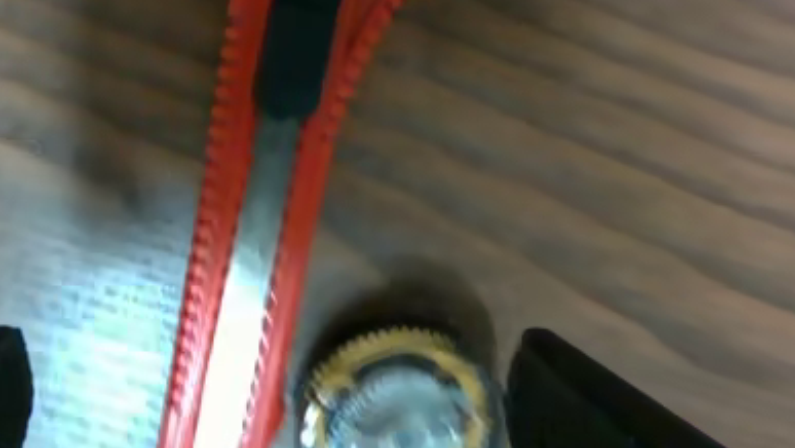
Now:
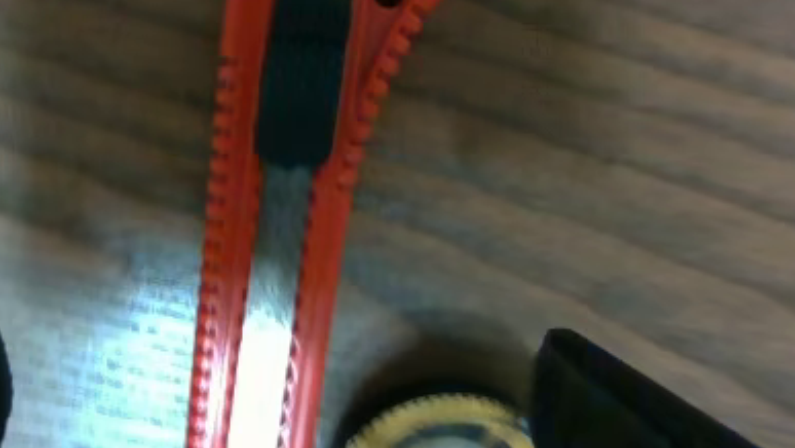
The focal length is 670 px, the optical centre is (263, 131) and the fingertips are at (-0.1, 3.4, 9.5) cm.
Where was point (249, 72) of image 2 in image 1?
[252, 33]
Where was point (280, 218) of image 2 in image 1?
[270, 162]
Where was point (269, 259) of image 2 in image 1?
[258, 198]
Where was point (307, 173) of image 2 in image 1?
[296, 124]
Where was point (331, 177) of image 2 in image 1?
[317, 128]
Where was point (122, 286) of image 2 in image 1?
[123, 219]
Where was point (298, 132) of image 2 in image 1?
[291, 89]
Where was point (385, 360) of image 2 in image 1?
[352, 298]
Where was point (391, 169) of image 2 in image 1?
[367, 128]
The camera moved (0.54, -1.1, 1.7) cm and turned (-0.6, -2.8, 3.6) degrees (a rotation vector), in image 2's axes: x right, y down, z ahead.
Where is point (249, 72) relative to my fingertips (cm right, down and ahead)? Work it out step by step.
Same point in image 1: (252, 33)
Lens distortion: small
Corrected for the turn = (252, 33) rotated by (0.6, 2.8, -3.6) degrees = (278, 26)
Shift in y = 26 - 72 = -46 px
Pixels from centre = 26 - 131 = -105 px
Depth = (focal length · move down - pixels from centre · move ahead) / shift = (670 · (-1.1) - (-105) · 1.7) / (-46) = (-737 - (-178.5)) / (-46) = -558.5 / (-46) = 12.1 cm
Right of the camera = (x - centre x) · depth / focal length = (249 - 263) · 12.1 / 670 = -0.3 cm
Down from the camera = (y - centre y) · depth / focal length = (72 - 131) · 12.1 / 670 = -1.1 cm
Offset = (right, down, depth) - fingertips = (-0.3, -1.1, 12.1) - (-0.1, 3.4, 9.5) = (-0.2, -4.5, 2.6) cm
Would closing now pinch that exact spot? no
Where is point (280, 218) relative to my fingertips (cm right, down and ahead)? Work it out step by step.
Same point in image 1: (270, 162)
Lens distortion: small
Corrected for the turn = (270, 162) rotated by (0.6, 2.8, -3.6) degrees = (304, 153)
Shift in y = 153 - 218 = -65 px
Pixels from centre = 153 - 131 = 22 px
Depth = (focal length · move down - pixels from centre · move ahead) / shift = (670 · (-1.1) - 22 · 1.7) / (-65) = (-737 - 37.4) / (-65) = -774.4 / (-65) = 11.9 cm
Right of the camera = (x - centre x) · depth / focal length = (280 - 263) · 11.9 / 670 = 0.3 cm
Down from the camera = (y - centre y) · depth / focal length = (218 - 131) · 11.9 / 670 = 1.5 cm
Offset = (right, down, depth) - fingertips = (0.3, 1.5, 11.9) - (-0.1, 3.4, 9.5) = (0.4, -1.9, 2.4) cm
Would closing now pinch that exact spot? no
